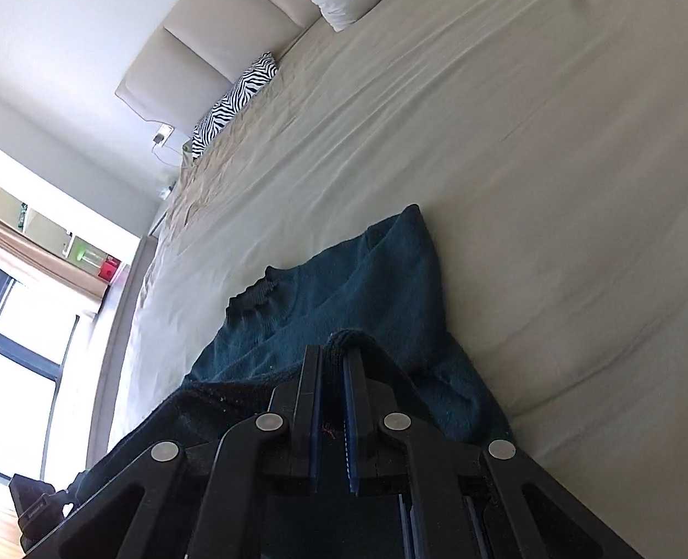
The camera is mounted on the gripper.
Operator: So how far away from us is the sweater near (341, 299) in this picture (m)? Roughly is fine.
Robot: About 0.37 m.
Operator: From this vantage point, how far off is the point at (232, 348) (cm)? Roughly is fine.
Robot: About 49 cm.
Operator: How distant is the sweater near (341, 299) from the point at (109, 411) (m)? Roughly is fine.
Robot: About 1.70 m apart.
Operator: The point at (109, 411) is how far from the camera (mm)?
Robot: The camera is 1363 mm from the point at (109, 411).
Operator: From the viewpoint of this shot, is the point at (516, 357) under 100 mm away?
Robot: No
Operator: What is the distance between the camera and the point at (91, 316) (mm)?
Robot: It's 2299 mm away.
